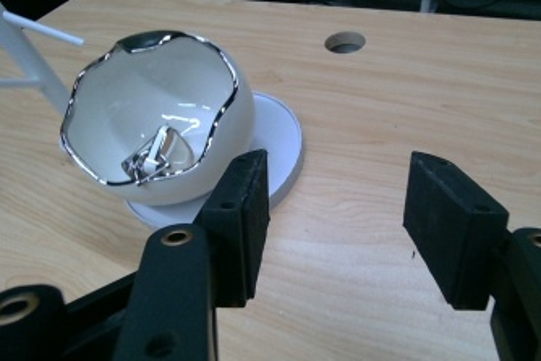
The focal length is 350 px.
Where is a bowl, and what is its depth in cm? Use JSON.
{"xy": [177, 107], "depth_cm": 30.8}
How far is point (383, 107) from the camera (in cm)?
34.6
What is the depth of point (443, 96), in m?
0.346
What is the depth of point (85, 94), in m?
0.266
